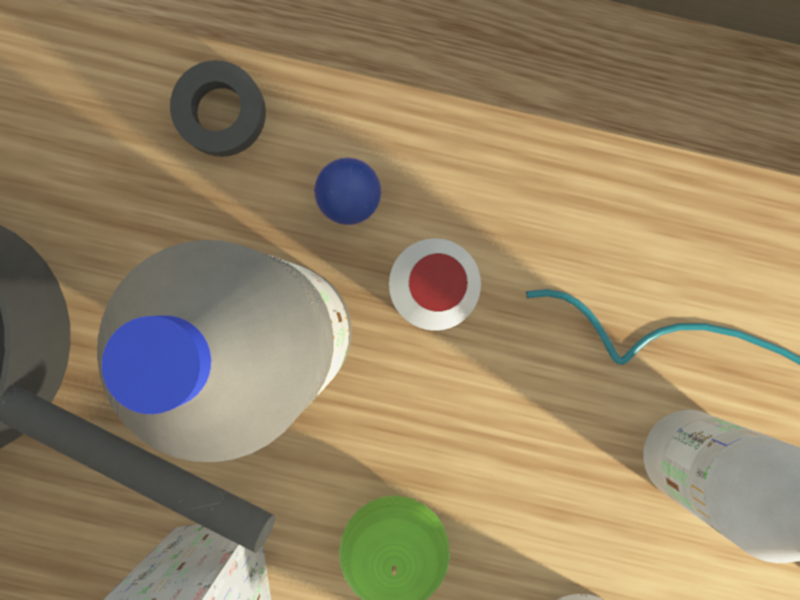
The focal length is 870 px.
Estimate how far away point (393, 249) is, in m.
0.58
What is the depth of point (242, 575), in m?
0.50
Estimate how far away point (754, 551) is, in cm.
43.0
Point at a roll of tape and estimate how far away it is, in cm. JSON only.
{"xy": [194, 93], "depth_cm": 55.8}
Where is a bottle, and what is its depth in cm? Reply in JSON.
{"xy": [218, 348], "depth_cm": 29.0}
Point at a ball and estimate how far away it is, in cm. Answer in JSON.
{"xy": [347, 191], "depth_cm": 53.4}
